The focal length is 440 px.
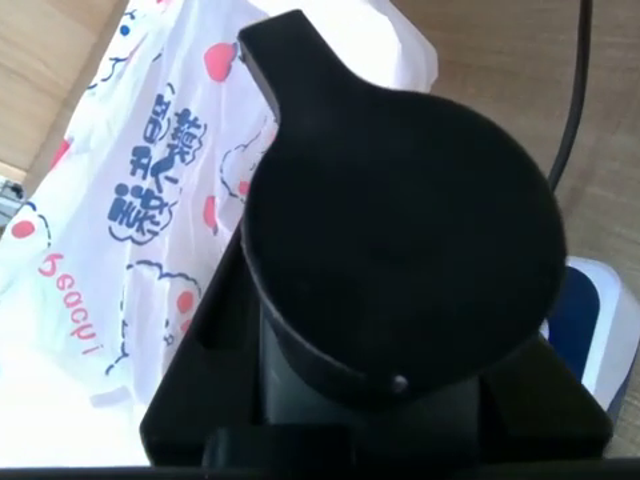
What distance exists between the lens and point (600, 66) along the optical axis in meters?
0.219

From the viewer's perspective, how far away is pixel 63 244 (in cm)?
27.3

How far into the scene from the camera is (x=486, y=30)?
26.0 centimetres

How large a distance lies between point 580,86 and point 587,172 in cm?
4.6

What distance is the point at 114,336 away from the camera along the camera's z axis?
0.315 m

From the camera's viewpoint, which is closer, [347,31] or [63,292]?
[347,31]

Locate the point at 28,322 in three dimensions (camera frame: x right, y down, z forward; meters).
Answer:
(-0.188, 0.053, 0.270)

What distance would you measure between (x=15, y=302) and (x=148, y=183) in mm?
112

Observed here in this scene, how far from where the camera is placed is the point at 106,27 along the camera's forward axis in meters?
0.613

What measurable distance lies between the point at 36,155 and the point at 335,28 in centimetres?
58.9

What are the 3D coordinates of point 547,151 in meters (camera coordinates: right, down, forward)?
(0.113, -0.044, 0.219)

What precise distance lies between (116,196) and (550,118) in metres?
0.265

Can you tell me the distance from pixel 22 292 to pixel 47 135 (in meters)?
0.469

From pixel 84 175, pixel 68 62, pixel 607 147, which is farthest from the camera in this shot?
pixel 68 62

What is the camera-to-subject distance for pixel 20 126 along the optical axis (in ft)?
1.970

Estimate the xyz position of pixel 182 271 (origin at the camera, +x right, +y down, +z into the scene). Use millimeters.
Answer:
(-108, 24, 334)

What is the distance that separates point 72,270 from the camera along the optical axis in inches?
11.29

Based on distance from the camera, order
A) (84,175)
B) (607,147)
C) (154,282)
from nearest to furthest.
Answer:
(607,147), (84,175), (154,282)

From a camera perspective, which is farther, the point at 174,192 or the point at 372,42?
the point at 174,192

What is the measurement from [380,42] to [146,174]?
0.584 feet

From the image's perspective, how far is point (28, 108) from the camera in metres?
0.597

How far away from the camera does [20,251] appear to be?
24.1cm

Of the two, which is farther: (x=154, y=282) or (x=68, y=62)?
(x=68, y=62)
